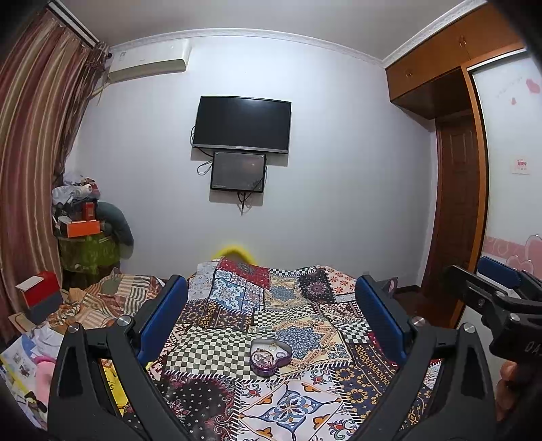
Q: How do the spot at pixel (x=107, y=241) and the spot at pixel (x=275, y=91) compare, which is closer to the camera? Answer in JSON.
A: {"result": "spot at pixel (x=107, y=241)"}
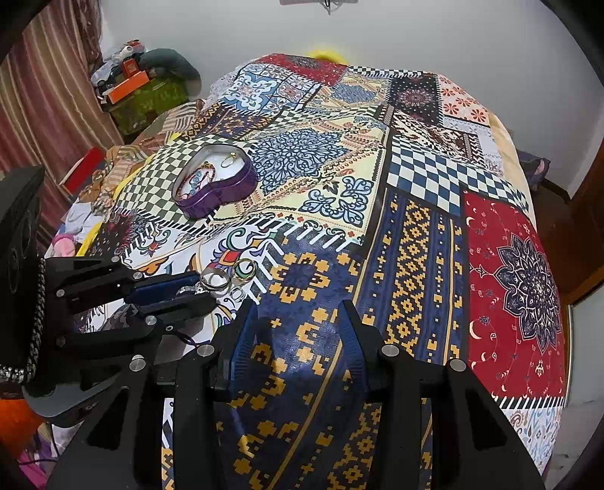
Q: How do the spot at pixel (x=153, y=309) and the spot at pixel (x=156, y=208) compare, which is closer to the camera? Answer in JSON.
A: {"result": "spot at pixel (x=153, y=309)"}
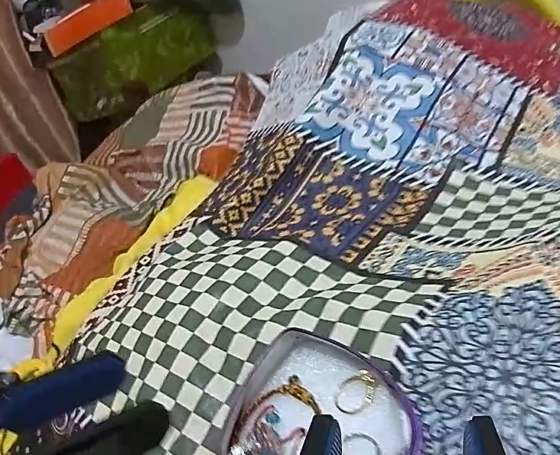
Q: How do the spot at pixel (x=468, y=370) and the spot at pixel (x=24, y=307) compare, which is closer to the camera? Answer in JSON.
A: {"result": "spot at pixel (x=468, y=370)"}
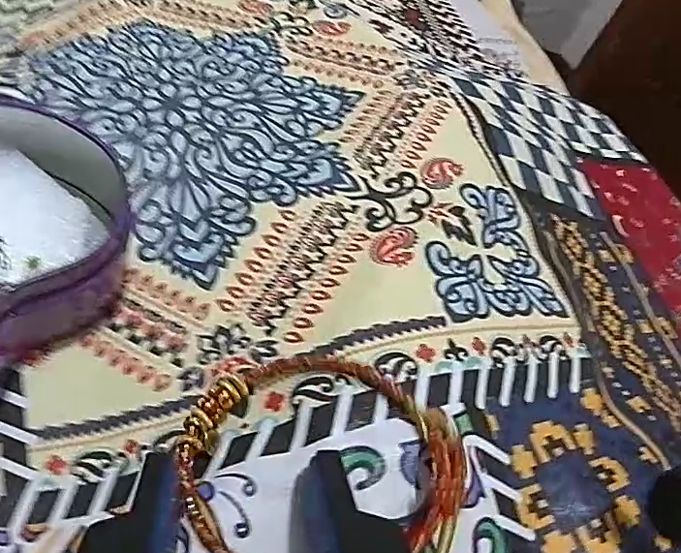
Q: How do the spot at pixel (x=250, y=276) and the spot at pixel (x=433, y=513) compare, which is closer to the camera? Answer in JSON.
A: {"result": "spot at pixel (x=433, y=513)"}
